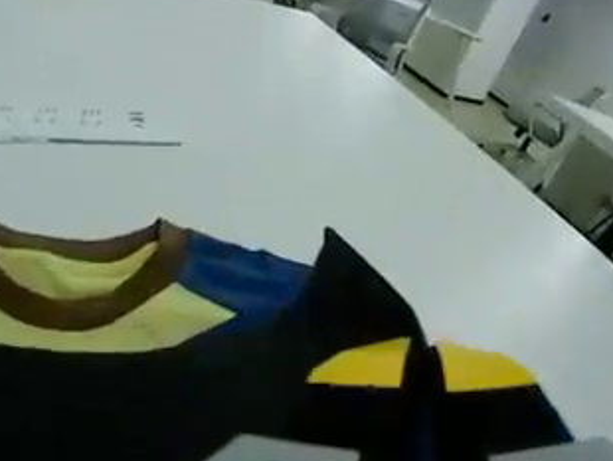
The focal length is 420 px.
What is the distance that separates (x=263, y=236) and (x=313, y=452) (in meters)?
0.220

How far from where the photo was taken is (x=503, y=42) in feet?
12.136

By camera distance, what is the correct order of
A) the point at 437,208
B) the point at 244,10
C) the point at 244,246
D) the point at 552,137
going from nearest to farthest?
the point at 244,246 < the point at 437,208 < the point at 244,10 < the point at 552,137

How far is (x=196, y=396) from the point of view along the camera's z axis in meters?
0.178

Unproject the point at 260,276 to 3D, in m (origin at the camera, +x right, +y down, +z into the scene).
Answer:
(-0.028, 0.027, 0.250)

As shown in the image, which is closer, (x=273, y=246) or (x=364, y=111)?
(x=273, y=246)

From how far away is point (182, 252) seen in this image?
24.1 cm

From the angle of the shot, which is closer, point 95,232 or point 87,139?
point 95,232

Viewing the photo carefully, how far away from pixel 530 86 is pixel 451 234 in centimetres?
488.3

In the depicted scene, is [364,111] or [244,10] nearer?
[364,111]

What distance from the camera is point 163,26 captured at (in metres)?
0.529

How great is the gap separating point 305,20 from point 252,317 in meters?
0.816

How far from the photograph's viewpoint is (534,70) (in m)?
4.139

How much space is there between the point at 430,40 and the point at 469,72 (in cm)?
57.6

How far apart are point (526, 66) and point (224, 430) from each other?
5.231 metres

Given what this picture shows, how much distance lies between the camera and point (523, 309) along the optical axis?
0.305m

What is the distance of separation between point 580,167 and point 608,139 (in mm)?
754

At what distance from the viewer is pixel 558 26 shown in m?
3.796

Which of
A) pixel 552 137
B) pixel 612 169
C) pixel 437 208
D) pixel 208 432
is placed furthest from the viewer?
pixel 552 137

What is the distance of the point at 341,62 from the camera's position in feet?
2.229

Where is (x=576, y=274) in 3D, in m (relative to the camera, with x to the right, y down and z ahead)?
(0.280, 0.055, 0.376)

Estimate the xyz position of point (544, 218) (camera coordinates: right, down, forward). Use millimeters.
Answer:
(295, -9, 464)

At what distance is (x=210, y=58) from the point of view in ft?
1.632
